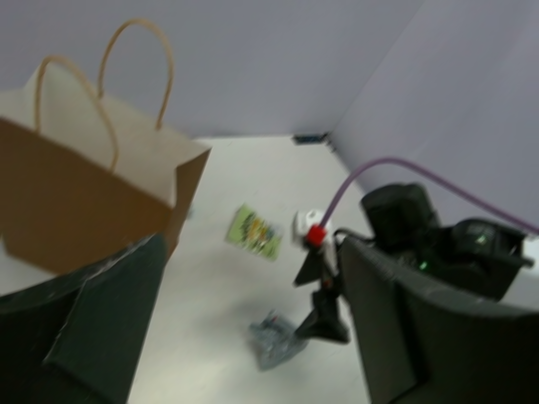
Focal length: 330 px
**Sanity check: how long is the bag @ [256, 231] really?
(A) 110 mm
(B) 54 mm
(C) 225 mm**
A

